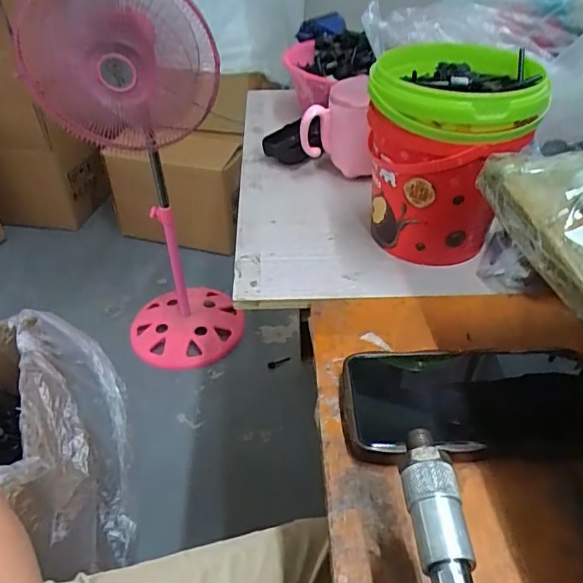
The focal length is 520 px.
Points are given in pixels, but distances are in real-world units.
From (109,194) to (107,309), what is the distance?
50.4cm

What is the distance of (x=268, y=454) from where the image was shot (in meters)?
1.133

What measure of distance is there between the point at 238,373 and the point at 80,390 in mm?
504

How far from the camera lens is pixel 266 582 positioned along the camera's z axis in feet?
1.315

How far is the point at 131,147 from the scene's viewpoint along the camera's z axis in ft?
3.340

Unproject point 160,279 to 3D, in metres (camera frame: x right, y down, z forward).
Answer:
(-0.394, -0.035, 1.555)

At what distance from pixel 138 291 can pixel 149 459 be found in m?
0.555

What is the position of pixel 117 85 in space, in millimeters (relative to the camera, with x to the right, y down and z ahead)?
(-309, -367, 918)

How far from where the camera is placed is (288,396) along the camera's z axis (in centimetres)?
120.6

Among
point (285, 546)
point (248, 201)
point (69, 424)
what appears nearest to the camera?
point (285, 546)

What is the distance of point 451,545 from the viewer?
0.666 feet

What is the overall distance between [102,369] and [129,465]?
0.529ft

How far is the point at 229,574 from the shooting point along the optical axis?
15.90 inches

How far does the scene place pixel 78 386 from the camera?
82.4 centimetres

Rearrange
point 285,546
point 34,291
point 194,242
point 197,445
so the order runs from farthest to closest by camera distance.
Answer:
point 194,242 > point 34,291 > point 197,445 > point 285,546

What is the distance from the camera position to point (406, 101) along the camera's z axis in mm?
378

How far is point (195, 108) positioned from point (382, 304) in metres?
0.899

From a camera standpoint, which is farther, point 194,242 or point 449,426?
point 194,242

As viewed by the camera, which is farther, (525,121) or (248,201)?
(248,201)

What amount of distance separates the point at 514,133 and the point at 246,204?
0.260 meters

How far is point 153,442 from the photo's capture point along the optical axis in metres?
1.196

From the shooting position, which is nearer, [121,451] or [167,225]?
[121,451]

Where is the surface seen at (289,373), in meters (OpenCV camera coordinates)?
(-0.004, 0.204, 1.275)
